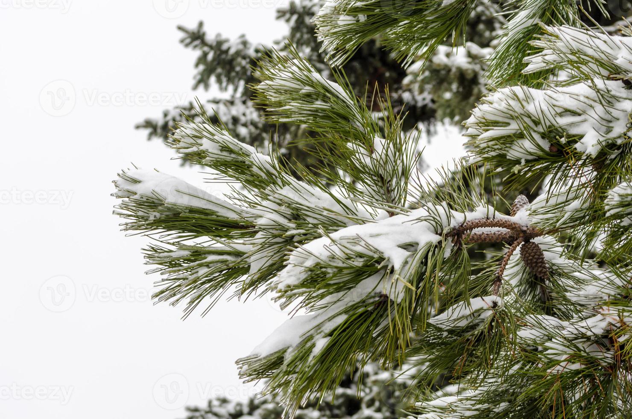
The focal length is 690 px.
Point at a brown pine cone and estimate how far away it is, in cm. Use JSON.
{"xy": [534, 259], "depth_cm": 90.0}
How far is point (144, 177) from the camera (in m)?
0.825
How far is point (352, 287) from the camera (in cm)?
67.1
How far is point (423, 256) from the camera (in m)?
0.678
